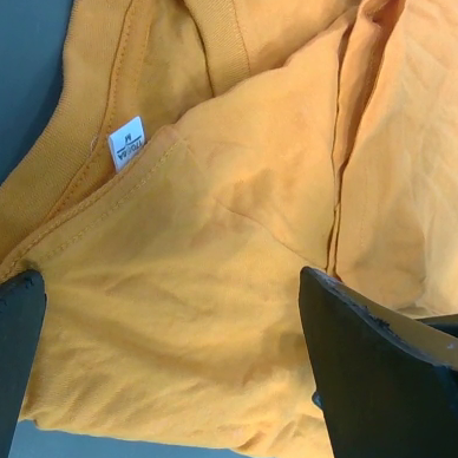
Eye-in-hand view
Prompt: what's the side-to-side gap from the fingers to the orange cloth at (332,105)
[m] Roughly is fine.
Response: 0.07 m to the right

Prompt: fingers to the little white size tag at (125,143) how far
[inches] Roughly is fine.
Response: 2 in

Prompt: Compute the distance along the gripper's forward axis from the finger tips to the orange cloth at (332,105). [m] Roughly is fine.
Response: 0.09 m

